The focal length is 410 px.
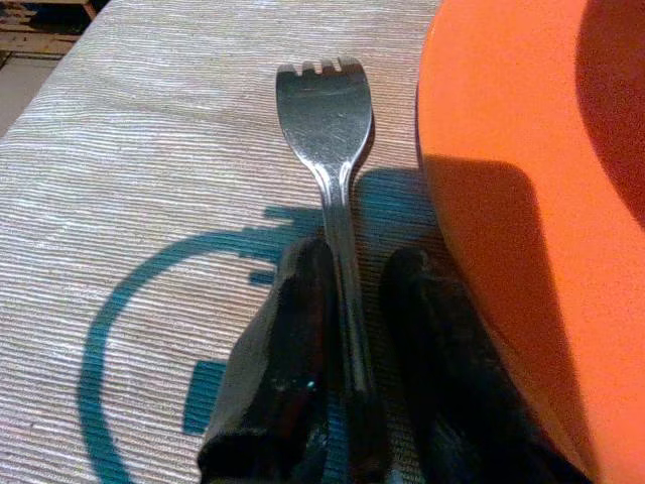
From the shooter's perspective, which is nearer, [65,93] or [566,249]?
[566,249]

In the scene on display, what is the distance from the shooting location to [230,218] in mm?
117

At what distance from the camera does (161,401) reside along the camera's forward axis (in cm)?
9.6

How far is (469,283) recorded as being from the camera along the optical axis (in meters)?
0.087

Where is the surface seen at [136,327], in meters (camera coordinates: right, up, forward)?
(-0.048, -0.023, 0.105)

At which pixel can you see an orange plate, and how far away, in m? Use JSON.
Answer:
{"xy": [503, 202], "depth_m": 0.100}

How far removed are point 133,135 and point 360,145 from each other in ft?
0.249

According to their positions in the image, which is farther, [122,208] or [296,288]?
[122,208]

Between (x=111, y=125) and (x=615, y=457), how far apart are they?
16.2cm

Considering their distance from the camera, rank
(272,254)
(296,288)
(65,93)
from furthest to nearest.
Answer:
(65,93) > (272,254) > (296,288)

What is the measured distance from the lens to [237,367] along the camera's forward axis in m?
0.067

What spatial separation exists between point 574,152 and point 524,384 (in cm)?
7.2

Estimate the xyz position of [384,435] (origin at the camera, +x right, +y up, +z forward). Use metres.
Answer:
(0.012, -0.038, 0.079)

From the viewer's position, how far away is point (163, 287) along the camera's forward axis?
0.358ft

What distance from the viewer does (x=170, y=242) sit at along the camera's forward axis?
0.377 ft

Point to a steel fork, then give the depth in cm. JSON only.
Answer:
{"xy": [326, 116], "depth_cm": 12.3}

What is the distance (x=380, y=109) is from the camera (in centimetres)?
13.0

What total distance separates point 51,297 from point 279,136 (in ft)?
0.258

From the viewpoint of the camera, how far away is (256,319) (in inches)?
3.05
